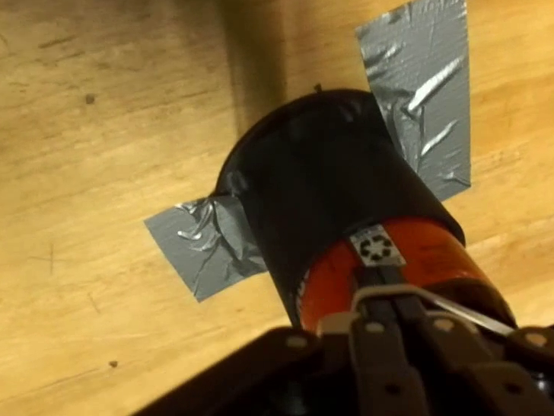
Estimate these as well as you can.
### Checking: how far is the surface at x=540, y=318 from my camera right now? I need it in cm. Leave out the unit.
47.0

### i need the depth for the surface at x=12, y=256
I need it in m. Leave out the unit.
0.245

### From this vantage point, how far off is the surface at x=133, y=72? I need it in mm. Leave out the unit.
209

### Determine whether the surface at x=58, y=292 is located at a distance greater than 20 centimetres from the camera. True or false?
True.

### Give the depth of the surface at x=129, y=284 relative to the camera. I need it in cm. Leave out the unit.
28.0

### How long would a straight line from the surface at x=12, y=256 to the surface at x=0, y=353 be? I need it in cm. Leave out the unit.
6.8

